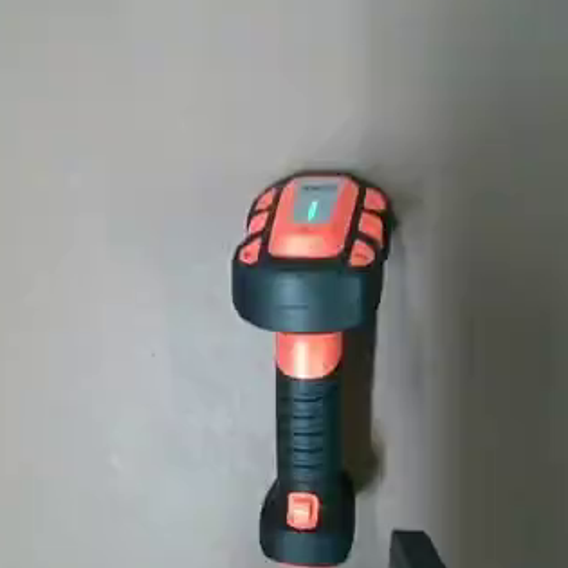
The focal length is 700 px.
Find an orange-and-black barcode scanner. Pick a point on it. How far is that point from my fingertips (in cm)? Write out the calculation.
Where the fingertips would meet: pixel (187, 540), depth ≈ 15.6 cm
Orange-and-black barcode scanner: pixel (309, 357), depth ≈ 33.1 cm
Ahead = object depth - fingertip depth = 33.1 - 15.6 = 17.5 cm
Right of the fingertips ≈ 4.8 cm
Down from the fingertips ≈ -2.9 cm
Total distance = sqrt(ahead^2 + right^2 + down^2) = sqrt(17.5^2 + 4.8^2 + (-2.9)^2) = 18.4 cm
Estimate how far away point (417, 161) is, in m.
0.37
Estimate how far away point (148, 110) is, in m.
0.39
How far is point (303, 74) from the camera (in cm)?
37.1
